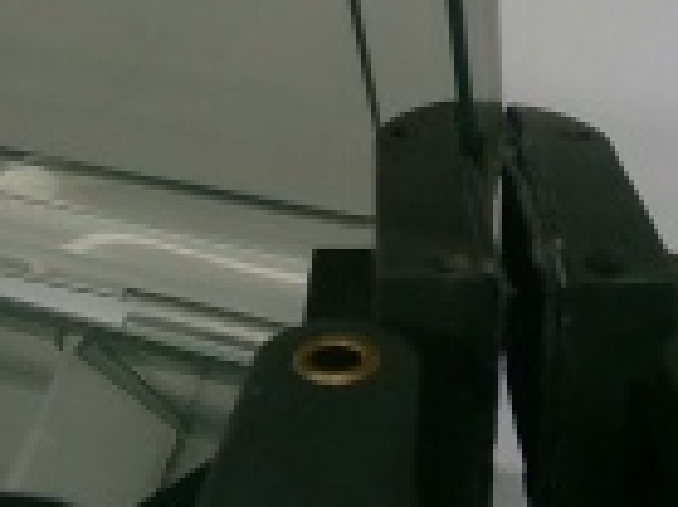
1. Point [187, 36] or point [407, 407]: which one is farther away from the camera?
Point [187, 36]
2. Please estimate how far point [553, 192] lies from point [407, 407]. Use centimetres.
About 3 cm
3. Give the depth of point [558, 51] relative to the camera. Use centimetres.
About 19 cm
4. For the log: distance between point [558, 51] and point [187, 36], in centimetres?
About 7 cm
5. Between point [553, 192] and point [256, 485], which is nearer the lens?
Point [256, 485]
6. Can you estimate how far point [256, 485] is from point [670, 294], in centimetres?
About 3 cm
